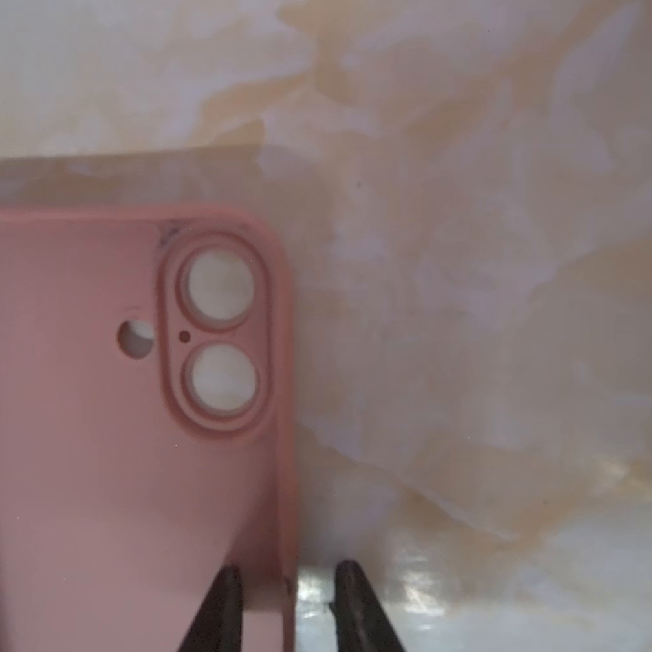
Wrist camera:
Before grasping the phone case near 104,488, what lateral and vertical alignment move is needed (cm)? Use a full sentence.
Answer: The sideways and vertical offset from the gripper's axis to the phone case near 104,488 is 4.1 centimetres left and 1.9 centimetres up.
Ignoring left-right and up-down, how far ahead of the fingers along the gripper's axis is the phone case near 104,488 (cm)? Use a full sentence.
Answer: Along where the gripper points, the separation between its tips and the phone case near 104,488 is 0.9 centimetres.
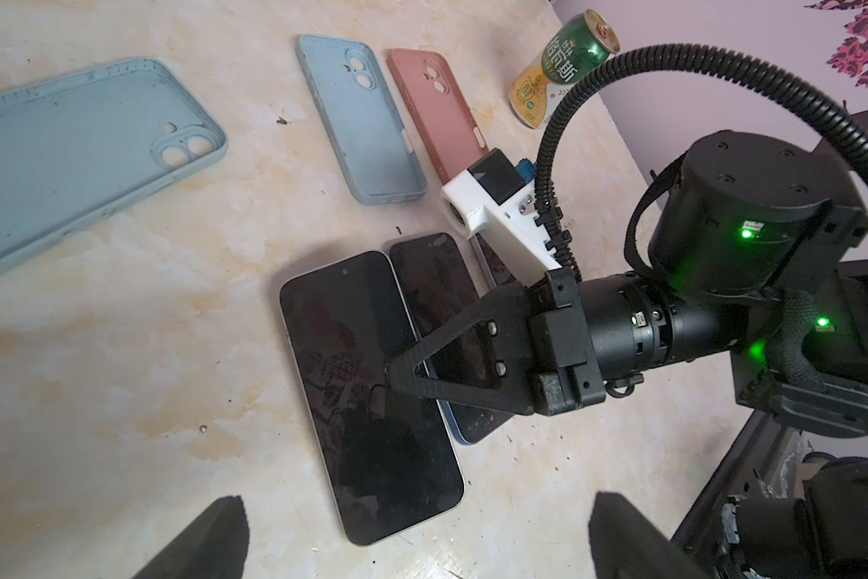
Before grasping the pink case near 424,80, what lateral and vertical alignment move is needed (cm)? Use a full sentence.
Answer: The sideways and vertical offset from the gripper's axis to the pink case near 424,80 is 1.1 centimetres right and 6.6 centimetres up.
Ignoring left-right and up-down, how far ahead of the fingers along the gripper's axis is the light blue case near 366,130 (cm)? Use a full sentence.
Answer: Along where the gripper points, the separation between its tips and the light blue case near 366,130 is 31.1 centimetres.
